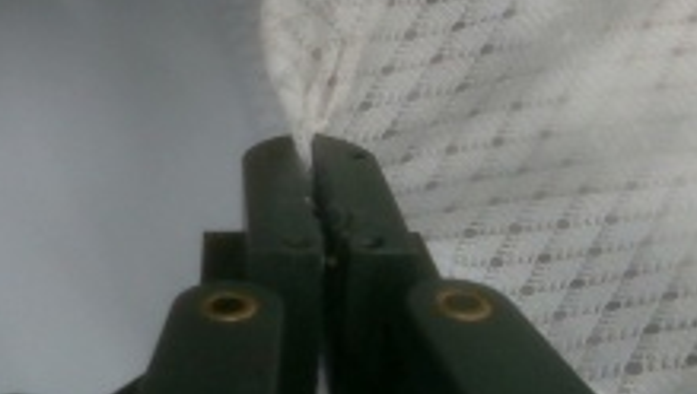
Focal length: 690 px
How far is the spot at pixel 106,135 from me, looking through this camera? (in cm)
20.0 centimeters
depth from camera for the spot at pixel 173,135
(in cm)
20.5 centimeters
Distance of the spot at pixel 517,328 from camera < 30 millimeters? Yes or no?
No
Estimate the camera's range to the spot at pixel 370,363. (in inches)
3.2 inches
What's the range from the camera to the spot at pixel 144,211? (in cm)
19.7 centimeters
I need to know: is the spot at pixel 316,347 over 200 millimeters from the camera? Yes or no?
No
